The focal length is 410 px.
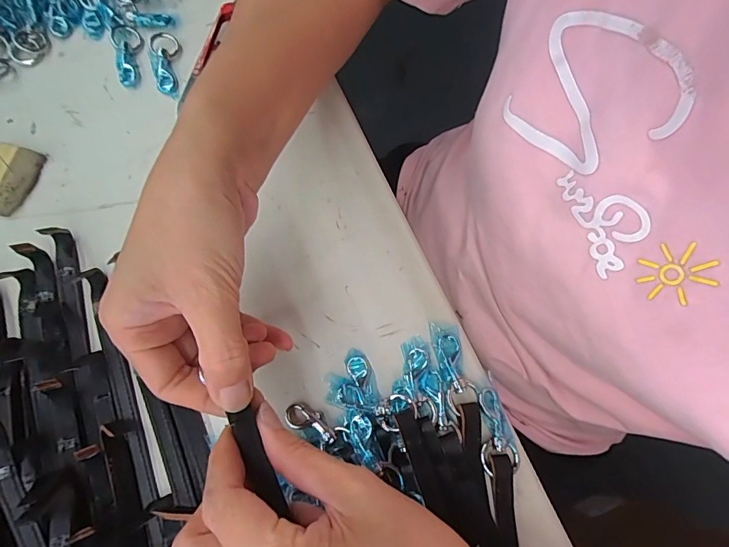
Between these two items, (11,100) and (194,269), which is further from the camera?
(11,100)

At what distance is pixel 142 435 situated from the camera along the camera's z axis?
25.8cm

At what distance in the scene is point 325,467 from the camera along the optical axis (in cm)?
18.2

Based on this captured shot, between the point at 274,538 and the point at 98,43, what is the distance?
0.391 meters

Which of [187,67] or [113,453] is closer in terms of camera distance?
[113,453]

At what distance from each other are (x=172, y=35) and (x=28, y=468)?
325 mm

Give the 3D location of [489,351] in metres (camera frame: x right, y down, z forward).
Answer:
(0.106, 0.066, 0.350)

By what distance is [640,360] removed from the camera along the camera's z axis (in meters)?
0.215

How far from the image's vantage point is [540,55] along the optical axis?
211 millimetres

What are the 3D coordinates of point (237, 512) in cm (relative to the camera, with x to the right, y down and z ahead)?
(-4.7, 8.8, 15.2)

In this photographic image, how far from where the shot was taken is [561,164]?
22.3 cm

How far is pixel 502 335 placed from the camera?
1.106 feet

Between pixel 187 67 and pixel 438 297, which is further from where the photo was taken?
pixel 187 67

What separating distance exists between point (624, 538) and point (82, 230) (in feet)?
3.229

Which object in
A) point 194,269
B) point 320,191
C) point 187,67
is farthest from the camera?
point 187,67

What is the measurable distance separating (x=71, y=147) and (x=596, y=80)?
1.171 feet

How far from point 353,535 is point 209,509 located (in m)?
0.055

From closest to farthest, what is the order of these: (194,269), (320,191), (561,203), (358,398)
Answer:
1. (194,269)
2. (561,203)
3. (358,398)
4. (320,191)

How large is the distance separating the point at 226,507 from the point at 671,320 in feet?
0.699

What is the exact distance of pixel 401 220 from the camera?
29.2cm

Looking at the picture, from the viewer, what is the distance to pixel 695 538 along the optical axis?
72.6 centimetres

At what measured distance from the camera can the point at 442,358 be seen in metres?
0.262

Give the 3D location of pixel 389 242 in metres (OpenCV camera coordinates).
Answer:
(0.017, -0.021, 0.287)
